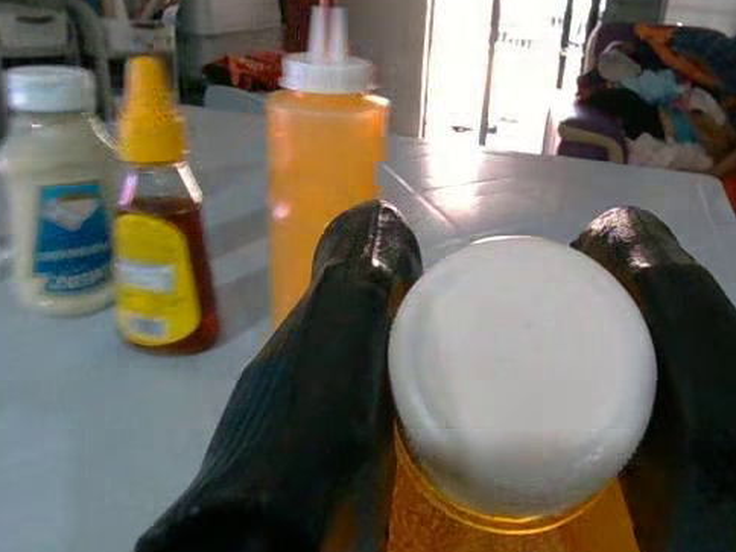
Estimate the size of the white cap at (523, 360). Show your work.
True size: about 3.1 cm
Edge pixels: (523, 237), (523, 517)
Size in the image = 517 - 237 = 280 px
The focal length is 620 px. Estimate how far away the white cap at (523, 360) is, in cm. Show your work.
Depth = focal length * true size / size in the image = 620 * 3.1 / 280 = 6.9 cm
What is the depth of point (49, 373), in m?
0.30
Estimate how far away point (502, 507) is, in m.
0.06
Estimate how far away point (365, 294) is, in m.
0.07
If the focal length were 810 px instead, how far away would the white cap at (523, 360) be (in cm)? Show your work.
Depth = focal length * true size / size in the image = 810 * 3.1 / 280 = 9.0 cm
